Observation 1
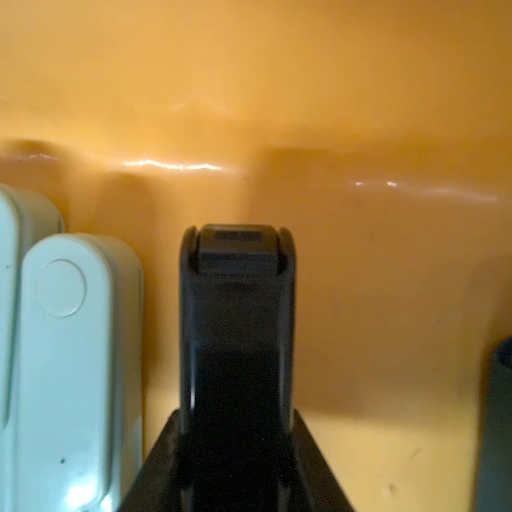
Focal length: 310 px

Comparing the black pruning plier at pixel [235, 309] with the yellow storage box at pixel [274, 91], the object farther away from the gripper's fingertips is the yellow storage box.
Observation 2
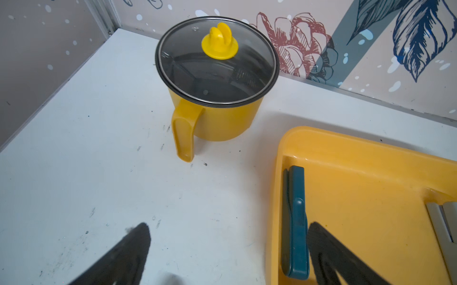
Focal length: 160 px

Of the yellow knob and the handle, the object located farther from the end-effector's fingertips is the yellow knob.
